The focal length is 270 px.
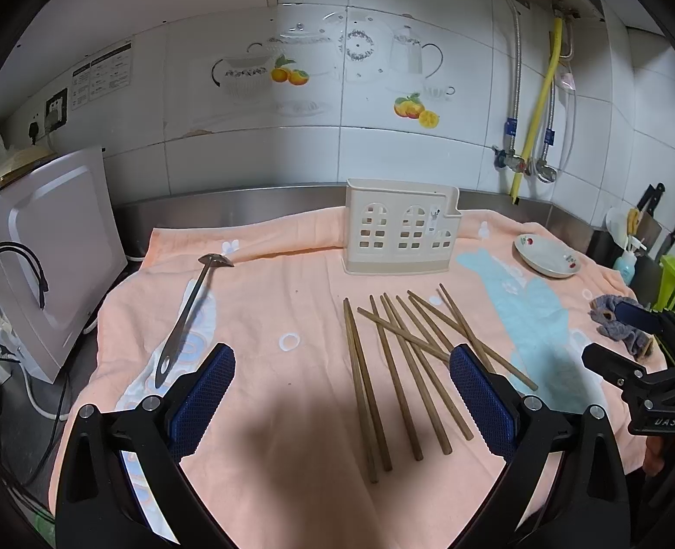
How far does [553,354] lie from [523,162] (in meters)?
0.403

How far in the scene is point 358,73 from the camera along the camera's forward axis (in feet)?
1.225

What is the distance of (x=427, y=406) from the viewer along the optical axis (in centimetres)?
23.1

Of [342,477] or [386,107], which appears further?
[386,107]

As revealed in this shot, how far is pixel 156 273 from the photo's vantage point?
35.0cm

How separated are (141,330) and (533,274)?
69.5 centimetres

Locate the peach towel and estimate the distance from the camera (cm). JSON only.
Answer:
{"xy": [275, 425], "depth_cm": 21.0}

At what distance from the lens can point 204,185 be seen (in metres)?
0.434

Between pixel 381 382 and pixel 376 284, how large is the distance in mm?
177

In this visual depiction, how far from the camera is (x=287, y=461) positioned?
18.1cm

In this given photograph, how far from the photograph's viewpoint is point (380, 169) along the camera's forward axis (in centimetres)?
48.5

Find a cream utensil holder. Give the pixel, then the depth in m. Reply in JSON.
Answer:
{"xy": [400, 227], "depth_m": 0.390}

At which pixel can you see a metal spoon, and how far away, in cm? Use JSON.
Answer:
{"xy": [188, 312], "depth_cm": 30.4}

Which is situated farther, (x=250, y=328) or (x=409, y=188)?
(x=409, y=188)

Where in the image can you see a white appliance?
[49,251]

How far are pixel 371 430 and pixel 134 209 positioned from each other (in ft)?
1.762

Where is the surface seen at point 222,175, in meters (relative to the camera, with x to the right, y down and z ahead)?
(-0.211, -0.181, 0.433)

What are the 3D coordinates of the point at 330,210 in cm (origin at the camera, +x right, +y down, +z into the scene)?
(-1.3, -11.6, 47.3)

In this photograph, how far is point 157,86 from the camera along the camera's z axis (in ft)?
0.999

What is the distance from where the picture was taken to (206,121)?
1.220 feet
